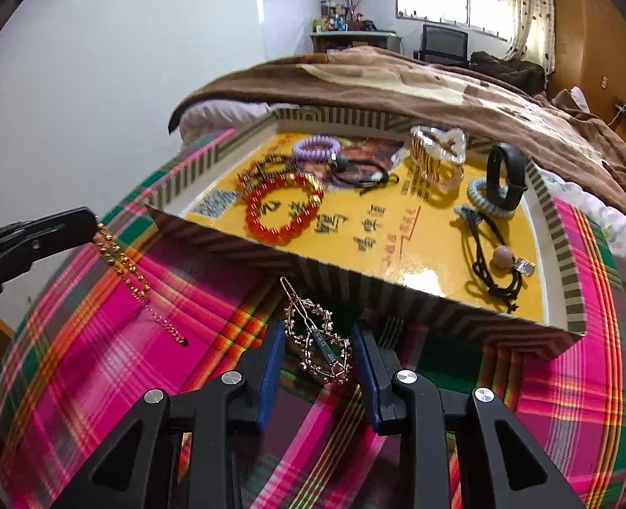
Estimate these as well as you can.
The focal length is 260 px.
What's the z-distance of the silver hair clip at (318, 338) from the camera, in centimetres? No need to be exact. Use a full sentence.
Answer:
Measured from the camera, the silver hair clip at (318, 338) is 12 centimetres away.
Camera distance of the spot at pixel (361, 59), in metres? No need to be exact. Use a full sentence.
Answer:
Measured from the camera, the spot at pixel (361, 59) is 0.82 metres away.
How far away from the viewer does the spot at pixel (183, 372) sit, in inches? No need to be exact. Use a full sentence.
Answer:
The spot at pixel (183, 372) appears at a camera distance of 5 inches.
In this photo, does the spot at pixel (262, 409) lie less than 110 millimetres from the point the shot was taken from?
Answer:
Yes
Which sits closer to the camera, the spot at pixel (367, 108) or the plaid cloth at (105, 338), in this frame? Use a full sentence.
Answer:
Of the spot at pixel (367, 108) and the plaid cloth at (105, 338), the camera is closer to the plaid cloth at (105, 338).
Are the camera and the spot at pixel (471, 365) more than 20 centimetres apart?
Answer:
No
